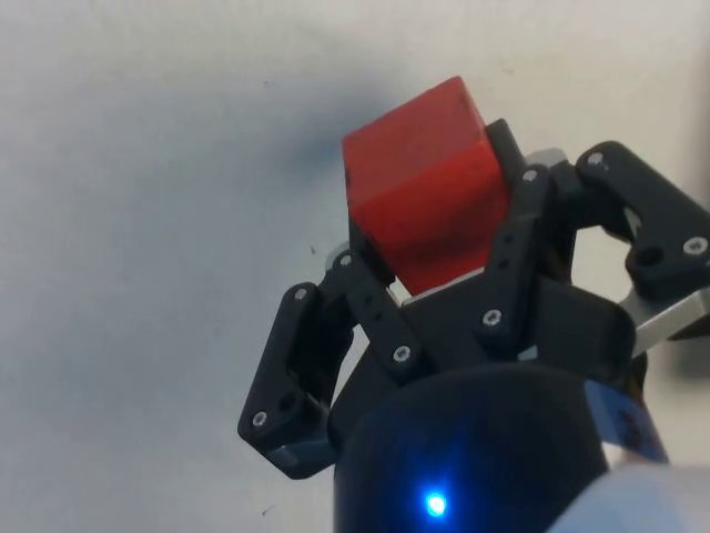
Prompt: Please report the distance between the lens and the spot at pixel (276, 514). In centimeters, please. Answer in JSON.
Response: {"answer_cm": 52.6}

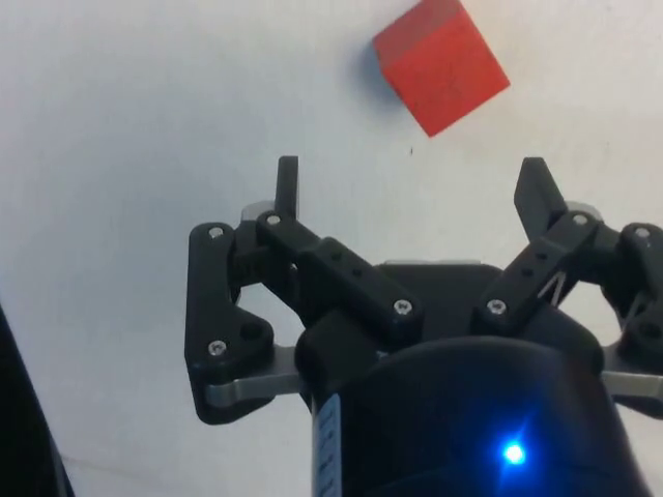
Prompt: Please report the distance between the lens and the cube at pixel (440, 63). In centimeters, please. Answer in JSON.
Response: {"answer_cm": 31.6}

